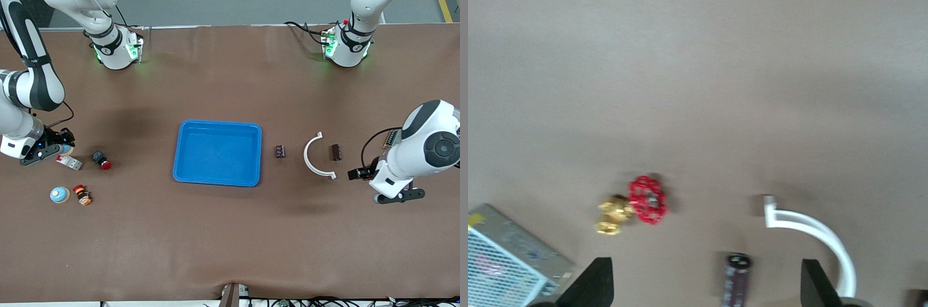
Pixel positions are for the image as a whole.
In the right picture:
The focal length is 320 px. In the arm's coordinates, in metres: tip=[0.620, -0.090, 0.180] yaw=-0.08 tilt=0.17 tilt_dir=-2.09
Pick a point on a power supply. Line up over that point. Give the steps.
Power supply: at (501, 263)
Where the gripper would land: (730, 171)
Offset right in the picture ≈ -0.259 m
Offset up in the picture ≈ -0.102 m
Picture right, in the arm's axes = (cos(yaw), sin(yaw)) = (cos(-0.08), sin(-0.08)) = (0.997, -0.080)
Picture up, in the arm's axes = (-sin(yaw), cos(yaw)) = (0.080, 0.997)
Move = offset right × picture right + offset up × picture up = -0.259 × (0.997, -0.080) + (-0.102) × (0.080, 0.997) = (-0.266, -0.081) m
New position = tip + move = (0.620, -0.090) + (-0.266, -0.081) = (0.354, -0.171) m
Length of the move = √((-0.266)² + (-0.081)²) = 0.278 m
Lined up to begin with (within 0.02 m)? 0.278 ≥ 0.02, so no
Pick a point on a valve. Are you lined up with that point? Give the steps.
Valve: at (648, 199)
Where the gripper would land: (730, 171)
Offset right in the picture ≈ -0.080 m
Offset up in the picture ≈ -0.020 m
Picture right, in the arm's axes = (cos(yaw), sin(yaw)) = (cos(-0.08), sin(-0.08)) = (0.997, -0.080)
Picture up, in the arm's axes = (-sin(yaw), cos(yaw)) = (0.080, 0.997)
Move = offset right × picture right + offset up × picture up = -0.080 × (0.997, -0.080) + (-0.020) × (0.080, 0.997) = (-0.081, -0.014) m
New position = tip + move = (0.620, -0.090) + (-0.081, -0.014) = (0.539, -0.104) m
Length of the move = √((-0.081)² + (-0.014)²) = 0.082 m
Lined up (within 0.02 m)? 0.082 ≥ 0.02, so no
